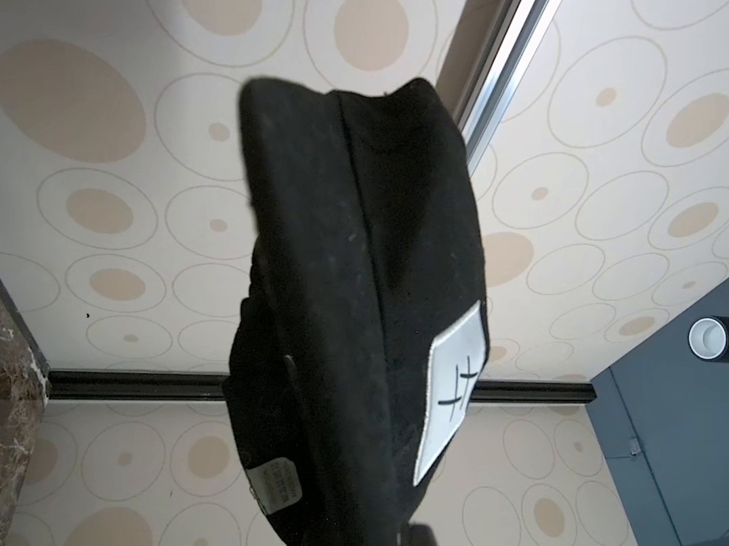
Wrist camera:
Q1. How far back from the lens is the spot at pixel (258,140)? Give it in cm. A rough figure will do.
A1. 8

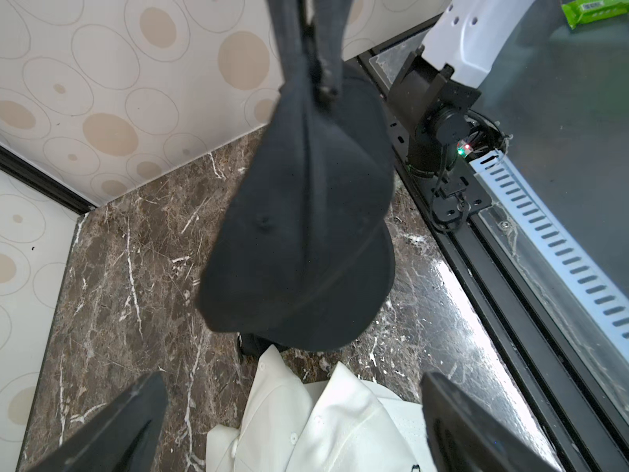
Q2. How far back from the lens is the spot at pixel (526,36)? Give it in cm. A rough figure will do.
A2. 48

